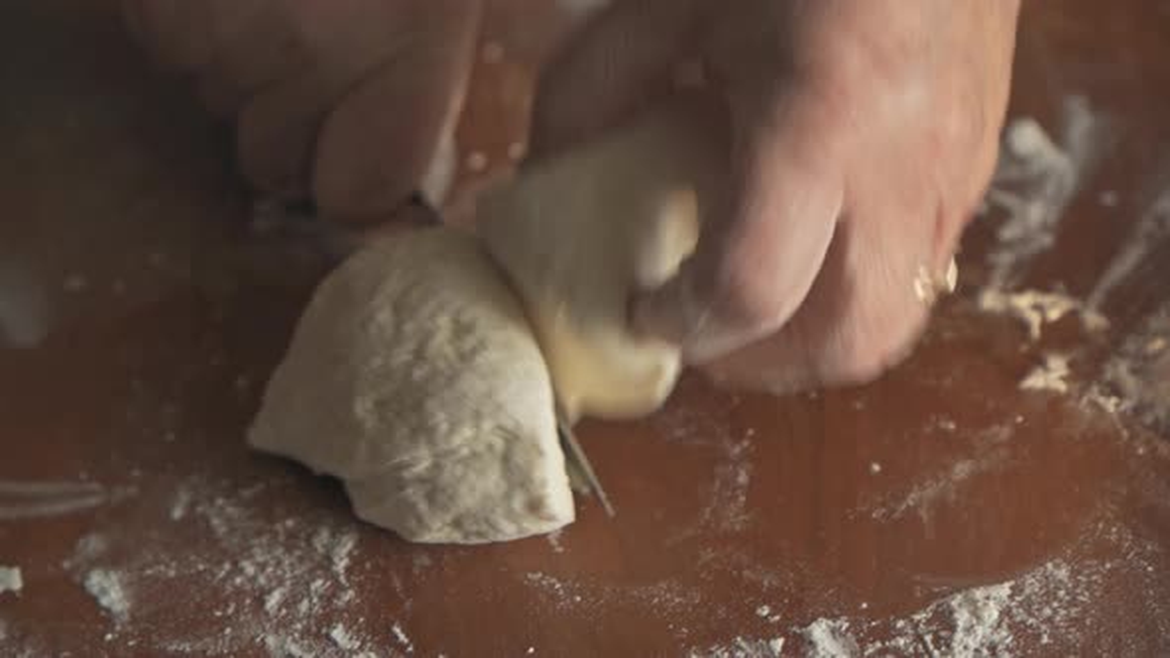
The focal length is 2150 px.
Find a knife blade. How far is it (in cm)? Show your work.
Position in the image: (582, 464)
Edge pixels: (558, 411), (609, 516)
Size in pixels = sqrt((609 - 558)^2 + (516 - 411)^2) = 117 px
Real size ≈ 2.8 cm
Distance from the camera = focal length * real size / size in pixels = 2150 * 2.8 / 117 = 51.5 cm
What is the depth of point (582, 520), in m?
0.515
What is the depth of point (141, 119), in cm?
59.1
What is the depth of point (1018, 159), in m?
0.590
